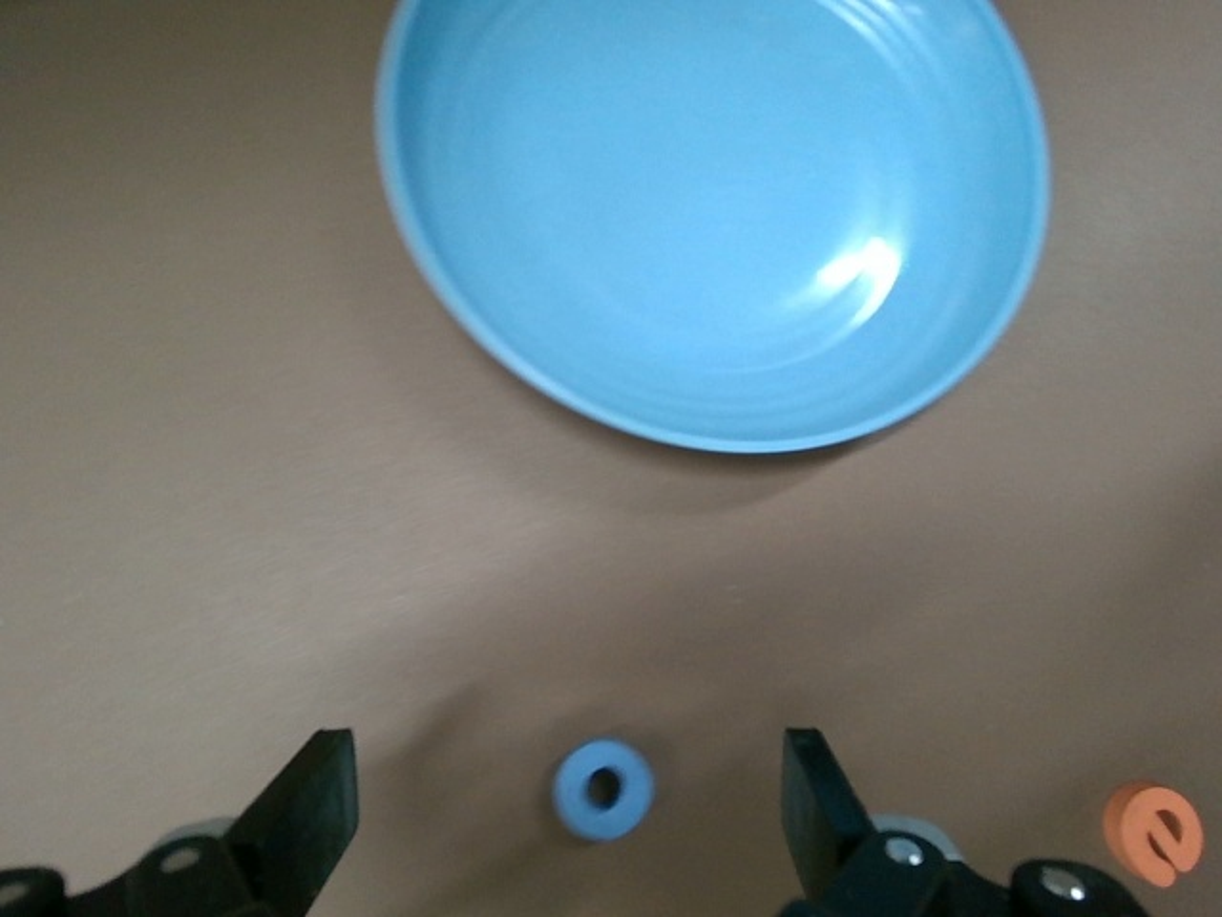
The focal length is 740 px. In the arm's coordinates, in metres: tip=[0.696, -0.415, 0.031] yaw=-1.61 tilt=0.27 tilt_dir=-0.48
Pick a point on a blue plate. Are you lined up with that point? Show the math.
Blue plate: at (716, 213)
Spot straight below the gripper: (562, 714)
Gap right in the image ≈ 0.049 m
Gap up in the image ≈ 0.152 m
Image right, in the arm's axes = (cos(yaw), sin(yaw)) = (cos(-1.61), sin(-1.61)) = (-0.039, -0.999)
Image up, in the arm's axes = (-sin(yaw), cos(yaw)) = (0.999, -0.039)
Move = gap right × image right + gap up × image up = 0.049 × (-0.039, -0.999) + 0.152 × (0.999, -0.039) = (0.150, -0.055) m
Goal = tip + move = (0.696, -0.415) + (0.150, -0.055) = (0.846, -0.470) m
Length of the move = √(0.150² + (-0.055)²) = 0.160 m
Lined up (within 0.02 m)? 0.160 ≥ 0.02, so no
